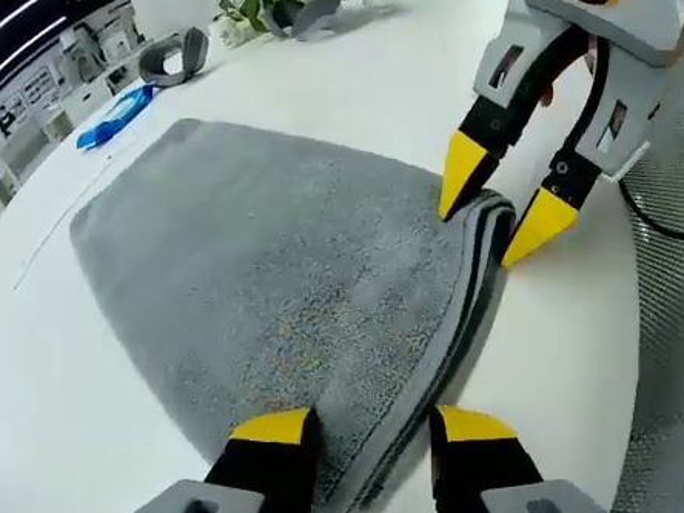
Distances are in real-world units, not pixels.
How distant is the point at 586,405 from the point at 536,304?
0.186 feet

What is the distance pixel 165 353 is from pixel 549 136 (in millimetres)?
312

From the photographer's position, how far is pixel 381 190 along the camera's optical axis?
0.634 ft

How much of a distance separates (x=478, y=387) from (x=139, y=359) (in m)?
0.18

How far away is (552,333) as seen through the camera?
126 millimetres

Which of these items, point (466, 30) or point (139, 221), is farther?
point (466, 30)

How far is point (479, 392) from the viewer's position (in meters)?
0.12

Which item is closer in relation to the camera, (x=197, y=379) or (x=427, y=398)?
(x=427, y=398)

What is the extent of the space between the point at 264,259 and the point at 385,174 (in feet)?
0.30

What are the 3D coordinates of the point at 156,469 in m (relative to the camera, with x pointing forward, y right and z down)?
(0.120, -0.100, 0.105)

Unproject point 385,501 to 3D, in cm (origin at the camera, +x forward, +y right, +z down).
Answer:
(9.9, 1.4, 9.4)

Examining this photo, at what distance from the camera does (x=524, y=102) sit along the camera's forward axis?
0.13 metres

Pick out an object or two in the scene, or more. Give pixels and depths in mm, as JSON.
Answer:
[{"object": "grey terry towel", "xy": [290, 288], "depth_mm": 162}]

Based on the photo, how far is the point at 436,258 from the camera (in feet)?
0.51

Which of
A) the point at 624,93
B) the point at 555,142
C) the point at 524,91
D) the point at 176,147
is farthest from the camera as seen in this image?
the point at 176,147

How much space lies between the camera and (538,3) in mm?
98

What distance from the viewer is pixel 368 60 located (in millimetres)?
373

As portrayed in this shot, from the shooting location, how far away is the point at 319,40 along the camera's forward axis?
49.7 centimetres
